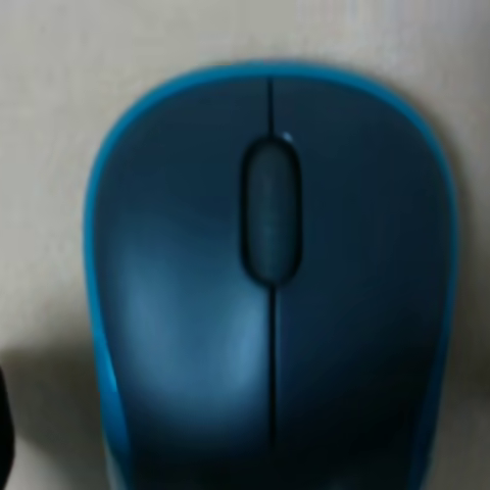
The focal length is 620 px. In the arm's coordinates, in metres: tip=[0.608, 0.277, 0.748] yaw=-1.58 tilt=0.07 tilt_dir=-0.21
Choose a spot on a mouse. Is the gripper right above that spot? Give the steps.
Mouse: pixel (270, 222)
Where the gripper would land: (253, 399)
Gap right in the image ≈ 0.003 m
Gap up in the image ≈ 0.041 m
Image right, in the arm's axes = (cos(yaw), sin(yaw)) = (cos(-1.58), sin(-1.58)) = (-0.009, -1.000)
Image up, in the arm's axes = (-sin(yaw), cos(yaw)) = (1.000, -0.009)
Move = gap right · image right + gap up · image up = 0.003 · (-0.009, -1.000) + 0.041 · (1.000, -0.009) = (0.041, -0.003) m
Goal = tip + move = (0.608, 0.277) + (0.041, -0.003) = (0.649, 0.274) m
Length of the move = √(0.041² + (-0.003)²) = 0.041 m
Lined up (within 0.02 m)? 0.041 ≥ 0.02, so no
